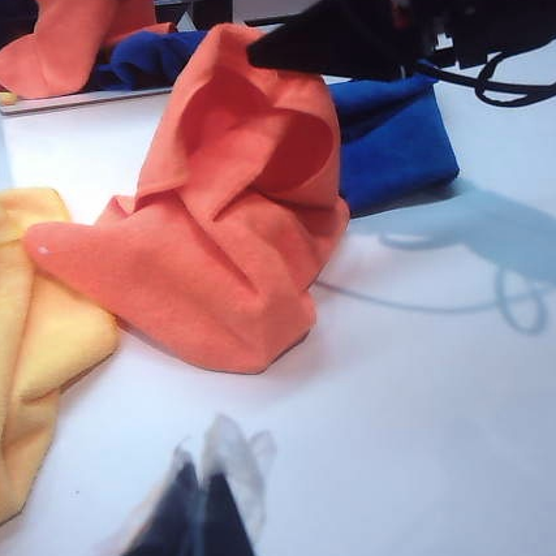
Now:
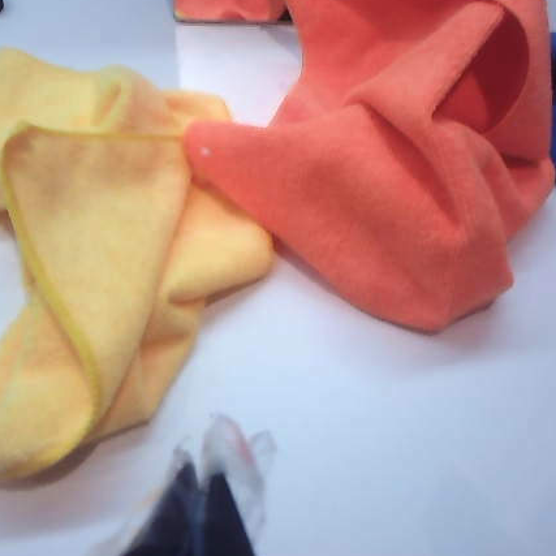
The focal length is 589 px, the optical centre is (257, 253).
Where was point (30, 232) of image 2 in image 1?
out of view
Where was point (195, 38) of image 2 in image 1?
[23, 128]
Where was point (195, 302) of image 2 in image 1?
[49, 394]
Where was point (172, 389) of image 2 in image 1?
[39, 478]
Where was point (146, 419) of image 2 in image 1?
[18, 511]
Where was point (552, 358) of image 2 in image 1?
[358, 372]
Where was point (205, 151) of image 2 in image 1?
[43, 250]
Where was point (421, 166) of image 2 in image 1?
[221, 244]
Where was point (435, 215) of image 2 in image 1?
[238, 283]
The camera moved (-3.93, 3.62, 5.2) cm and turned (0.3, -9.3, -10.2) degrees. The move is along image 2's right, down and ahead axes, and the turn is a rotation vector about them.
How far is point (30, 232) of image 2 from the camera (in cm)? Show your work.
Same point in image 1: out of view, so can't triangulate
Depth ≈ 23.6 cm
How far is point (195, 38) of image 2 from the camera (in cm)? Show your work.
Same point in image 1: (23, 128)
Lens distortion: small
Without the rotation = (23, 128) rotated by (-0.3, 9.3, 10.2) degrees = (151, 107)
Parallax in y = 107 - 38 = 69 px
Pixels from centre = 107 - 253 = -146 px
Depth = (focal length * move down - pixels from centre * move ahead) / parallax = (589 * 3.62 - (-146) * 5.2) / 69 = (2132.18 - (-759.2)) / 69 = 2891.38 / 69 = 41.9 cm
